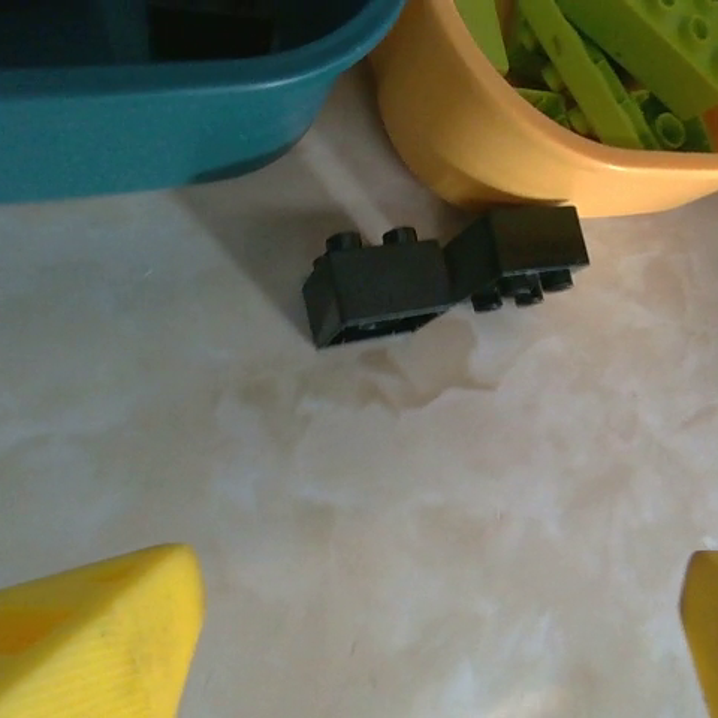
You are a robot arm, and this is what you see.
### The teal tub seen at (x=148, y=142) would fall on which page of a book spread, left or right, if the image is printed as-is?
left

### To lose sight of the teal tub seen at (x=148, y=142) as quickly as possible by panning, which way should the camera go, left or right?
right

